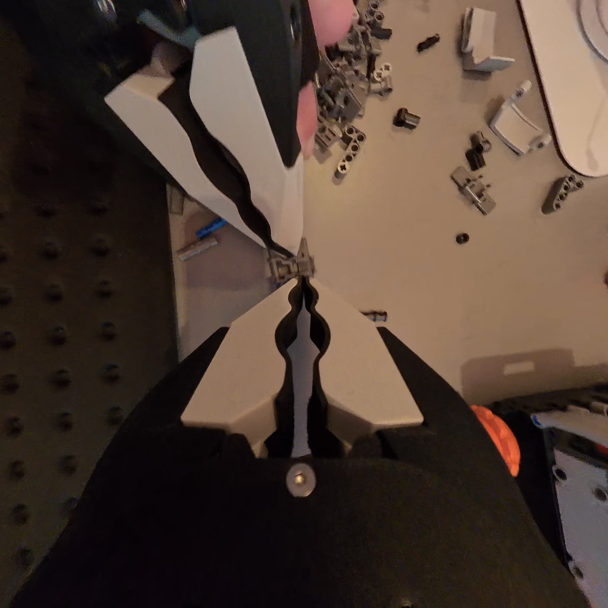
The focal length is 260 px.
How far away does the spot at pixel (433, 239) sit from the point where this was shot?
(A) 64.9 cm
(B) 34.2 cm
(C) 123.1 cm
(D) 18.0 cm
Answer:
D
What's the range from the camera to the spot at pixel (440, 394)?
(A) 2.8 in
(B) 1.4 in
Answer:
A
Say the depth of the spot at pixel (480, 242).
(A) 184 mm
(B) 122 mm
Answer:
A
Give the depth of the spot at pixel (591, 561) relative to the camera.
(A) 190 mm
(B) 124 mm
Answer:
B
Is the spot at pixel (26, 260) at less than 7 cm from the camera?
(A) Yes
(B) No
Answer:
B
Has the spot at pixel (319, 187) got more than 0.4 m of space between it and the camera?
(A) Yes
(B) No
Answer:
B
